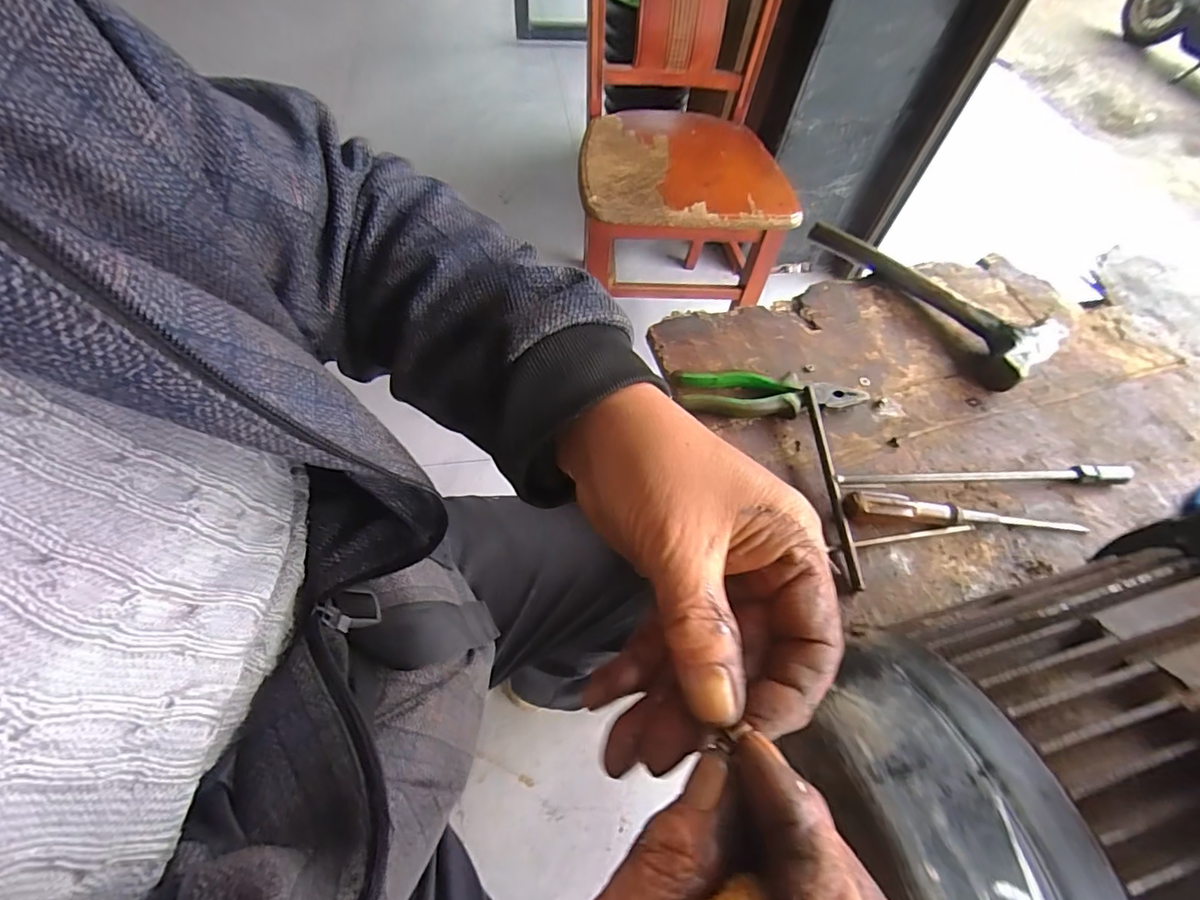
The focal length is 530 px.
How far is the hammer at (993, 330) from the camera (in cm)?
62.5
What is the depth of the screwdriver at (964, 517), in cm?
46.7
